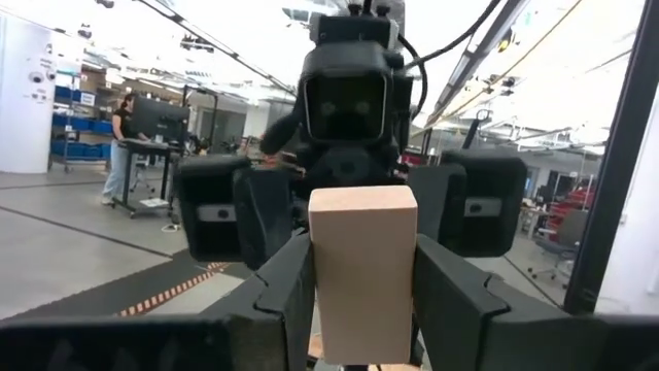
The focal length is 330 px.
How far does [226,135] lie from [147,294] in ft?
10.67

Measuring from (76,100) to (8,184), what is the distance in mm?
1560

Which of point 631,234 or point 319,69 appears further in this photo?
point 631,234

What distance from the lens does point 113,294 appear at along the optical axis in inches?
93.44

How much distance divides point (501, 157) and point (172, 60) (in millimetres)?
5818

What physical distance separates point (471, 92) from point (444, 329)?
17.021 feet

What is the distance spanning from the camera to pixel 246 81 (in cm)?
526.8

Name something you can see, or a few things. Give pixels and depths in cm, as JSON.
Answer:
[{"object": "tan block", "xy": [362, 270], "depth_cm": 9.4}]

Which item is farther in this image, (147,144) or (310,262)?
(147,144)

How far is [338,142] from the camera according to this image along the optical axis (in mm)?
183

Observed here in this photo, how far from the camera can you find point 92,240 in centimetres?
317.0

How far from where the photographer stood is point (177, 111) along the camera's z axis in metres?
4.04

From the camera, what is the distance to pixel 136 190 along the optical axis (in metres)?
4.57

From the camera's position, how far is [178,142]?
411.2 cm

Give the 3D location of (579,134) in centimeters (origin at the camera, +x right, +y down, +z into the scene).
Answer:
(359.3, -78.7, 480.5)

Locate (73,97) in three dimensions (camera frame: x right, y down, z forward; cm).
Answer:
(-391.6, -137.9, 498.9)

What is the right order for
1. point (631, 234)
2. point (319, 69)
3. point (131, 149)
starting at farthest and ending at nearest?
1. point (131, 149)
2. point (631, 234)
3. point (319, 69)

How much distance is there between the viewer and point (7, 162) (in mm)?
4447
